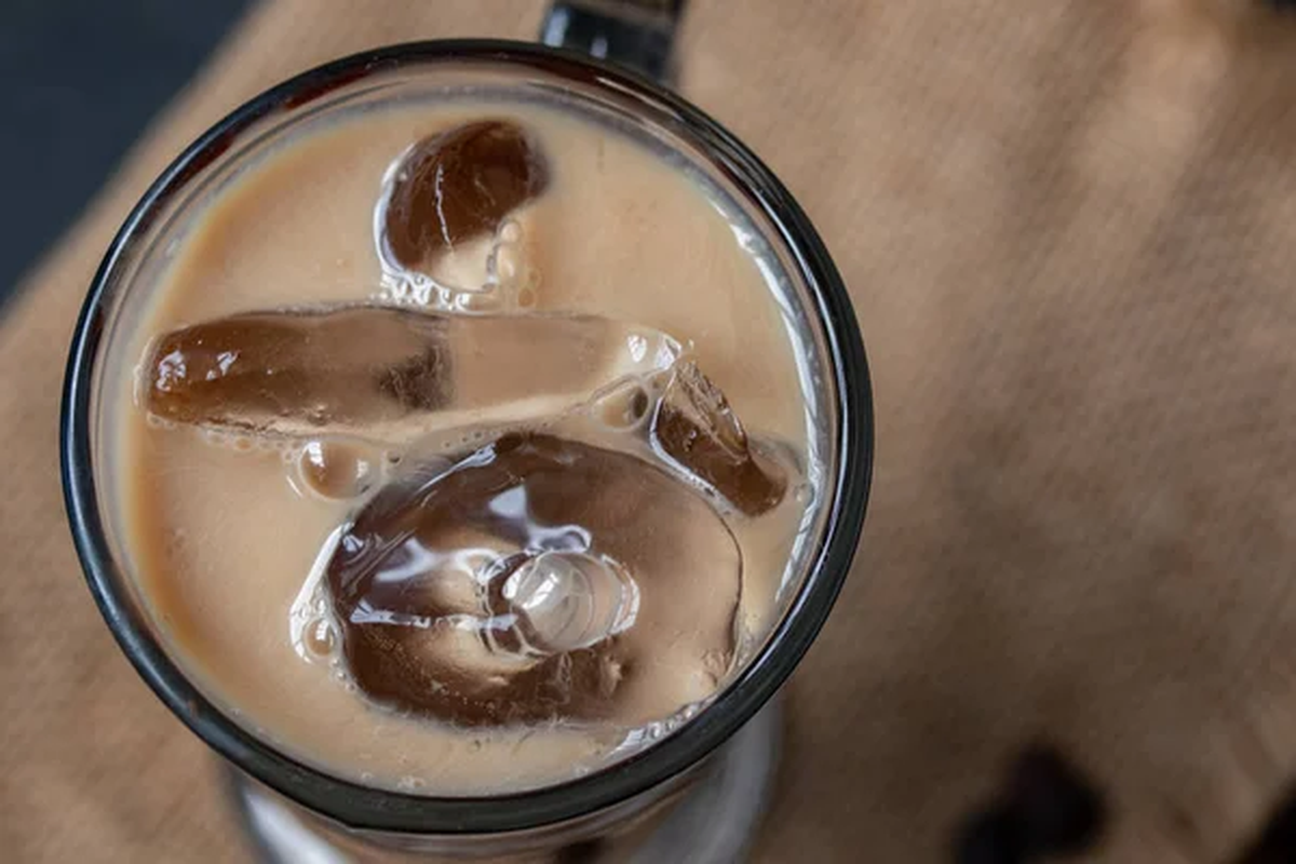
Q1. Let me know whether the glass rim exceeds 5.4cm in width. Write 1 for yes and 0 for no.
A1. 1

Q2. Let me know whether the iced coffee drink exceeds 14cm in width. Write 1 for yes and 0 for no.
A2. 0

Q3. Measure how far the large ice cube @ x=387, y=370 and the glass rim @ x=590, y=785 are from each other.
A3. 4.3cm

